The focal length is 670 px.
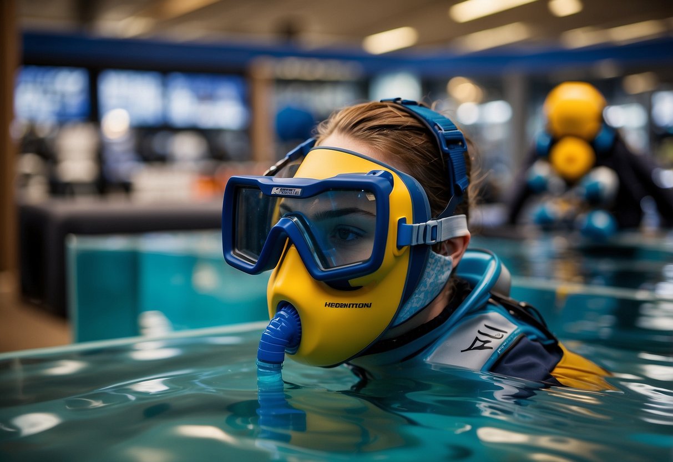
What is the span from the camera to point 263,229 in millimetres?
1125

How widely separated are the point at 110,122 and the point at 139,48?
1353 millimetres

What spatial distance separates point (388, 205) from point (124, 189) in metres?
9.85

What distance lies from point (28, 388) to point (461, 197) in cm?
75

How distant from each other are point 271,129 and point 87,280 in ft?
30.5

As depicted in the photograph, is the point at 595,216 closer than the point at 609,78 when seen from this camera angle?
Yes

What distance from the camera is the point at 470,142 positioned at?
1.27m

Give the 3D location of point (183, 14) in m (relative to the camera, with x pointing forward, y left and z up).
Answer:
(9.66, 2.21, 3.12)

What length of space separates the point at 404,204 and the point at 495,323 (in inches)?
10.3

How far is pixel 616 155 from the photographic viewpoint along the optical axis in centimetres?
360

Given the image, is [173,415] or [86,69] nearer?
[173,415]

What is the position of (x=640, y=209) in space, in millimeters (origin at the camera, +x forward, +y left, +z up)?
(3680, -1672, 117)

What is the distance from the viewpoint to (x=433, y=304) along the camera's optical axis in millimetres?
1087

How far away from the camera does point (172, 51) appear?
1118cm

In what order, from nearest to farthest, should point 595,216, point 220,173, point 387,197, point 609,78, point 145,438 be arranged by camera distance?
point 145,438
point 387,197
point 595,216
point 220,173
point 609,78

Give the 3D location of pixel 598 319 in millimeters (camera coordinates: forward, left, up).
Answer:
(1778, -698, -235)

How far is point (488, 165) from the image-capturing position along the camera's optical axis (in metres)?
13.1

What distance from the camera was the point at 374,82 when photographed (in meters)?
13.3

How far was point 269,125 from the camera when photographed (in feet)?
38.9

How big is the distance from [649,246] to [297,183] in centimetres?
249

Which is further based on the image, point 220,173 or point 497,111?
point 497,111

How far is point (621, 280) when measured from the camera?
2.22 meters

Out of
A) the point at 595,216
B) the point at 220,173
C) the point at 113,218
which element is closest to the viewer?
the point at 595,216
